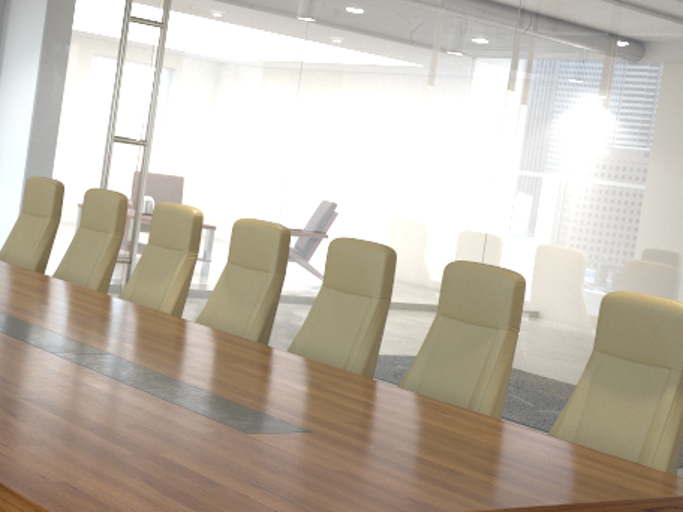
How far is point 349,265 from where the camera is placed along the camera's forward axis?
6.42 metres

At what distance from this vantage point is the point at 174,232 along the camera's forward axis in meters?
7.55

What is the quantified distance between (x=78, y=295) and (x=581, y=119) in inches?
120

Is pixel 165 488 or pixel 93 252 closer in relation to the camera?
pixel 165 488

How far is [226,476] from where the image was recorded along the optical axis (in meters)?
3.43

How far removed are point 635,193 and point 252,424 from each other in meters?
3.84

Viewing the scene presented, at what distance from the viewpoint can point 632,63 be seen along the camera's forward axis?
746 centimetres

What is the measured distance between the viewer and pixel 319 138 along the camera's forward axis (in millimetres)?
9400

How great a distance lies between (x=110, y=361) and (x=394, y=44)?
453 cm

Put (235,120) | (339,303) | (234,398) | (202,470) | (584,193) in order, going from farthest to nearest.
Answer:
(235,120) → (584,193) → (339,303) → (234,398) → (202,470)

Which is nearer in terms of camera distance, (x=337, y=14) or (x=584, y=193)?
(x=584, y=193)

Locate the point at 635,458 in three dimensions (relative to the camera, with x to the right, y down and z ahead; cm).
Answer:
(110, 76, 512)

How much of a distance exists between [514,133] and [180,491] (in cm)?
523

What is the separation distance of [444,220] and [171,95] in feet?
10.9

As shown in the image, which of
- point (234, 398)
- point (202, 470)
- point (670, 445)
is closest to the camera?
point (202, 470)

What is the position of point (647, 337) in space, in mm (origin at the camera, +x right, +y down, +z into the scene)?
(1173, 311, 5228)

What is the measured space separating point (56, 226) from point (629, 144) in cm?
371

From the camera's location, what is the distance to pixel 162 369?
194 inches

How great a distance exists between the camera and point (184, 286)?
7.44m

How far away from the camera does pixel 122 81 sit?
11430mm

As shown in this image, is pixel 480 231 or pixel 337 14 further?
pixel 337 14

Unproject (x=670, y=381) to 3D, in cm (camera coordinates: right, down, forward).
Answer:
(123, 47, 514)

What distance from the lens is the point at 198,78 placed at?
10.6 meters
